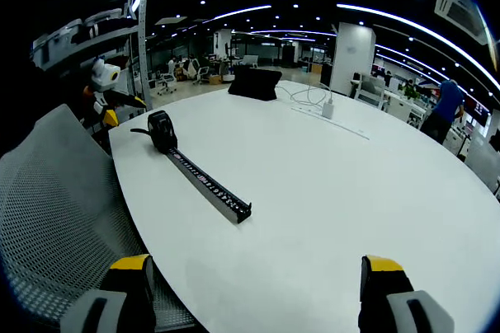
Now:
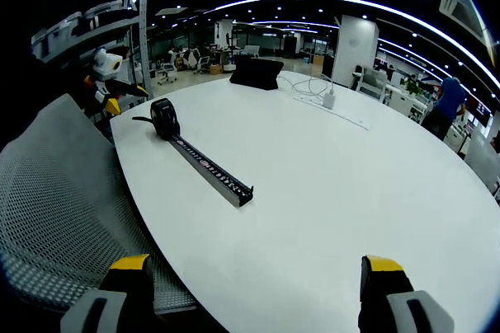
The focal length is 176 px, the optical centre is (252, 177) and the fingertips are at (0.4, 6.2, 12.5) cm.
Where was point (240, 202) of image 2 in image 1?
[238, 219]
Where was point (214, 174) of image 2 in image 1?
[211, 190]
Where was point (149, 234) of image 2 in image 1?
[146, 250]
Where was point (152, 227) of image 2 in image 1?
[148, 243]
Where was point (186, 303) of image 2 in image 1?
[184, 321]
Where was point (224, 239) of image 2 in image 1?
[221, 256]
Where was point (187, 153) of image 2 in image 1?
[184, 168]
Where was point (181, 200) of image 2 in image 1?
[178, 216]
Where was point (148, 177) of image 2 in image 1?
[144, 191]
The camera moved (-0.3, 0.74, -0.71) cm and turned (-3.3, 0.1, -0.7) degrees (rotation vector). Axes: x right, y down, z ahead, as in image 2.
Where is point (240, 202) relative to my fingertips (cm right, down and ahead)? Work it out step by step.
Match in image 1: (238, 219)
Lens distortion: small
With the camera's turn undone = (238, 219) rotated by (3.3, -0.1, 0.7) degrees = (237, 208)
Shift in y = 208 - 202 = 6 px, too small to triangulate
Depth ≈ 23.3 cm
Right of the camera = (x - centre x) × depth / focal length = (240 - 252) × 23.3 / 176 = -1.6 cm
Down from the camera = (y - centre y) × depth / focal length = (202 - 177) × 23.3 / 176 = 3.3 cm
Offset = (right, down, depth) - fingertips = (-1.6, 3.3, 23.3) - (0.4, 6.2, 12.5) = (-2.0, -2.9, 10.8) cm
Between the fingers? no
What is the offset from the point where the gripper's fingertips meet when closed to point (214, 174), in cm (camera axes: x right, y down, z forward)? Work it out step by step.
Match in image 1: (211, 190)
Lens distortion: small
With the camera's turn undone = (211, 190) rotated by (3.3, -0.1, 0.7) degrees = (211, 179)
Shift in y = 179 - 174 = 5 px, too small to triangulate
Depth ≈ 26.3 cm
Right of the camera = (x - centre x) × depth / focal length = (214 - 252) × 26.3 / 176 = -5.7 cm
Down from the camera = (y - centre y) × depth / focal length = (174 - 177) × 26.3 / 176 = -0.4 cm
Offset = (right, down, depth) - fingertips = (-5.7, -0.4, 26.3) - (0.4, 6.2, 12.5) = (-6.1, -6.6, 13.8) cm
Between the fingers? no
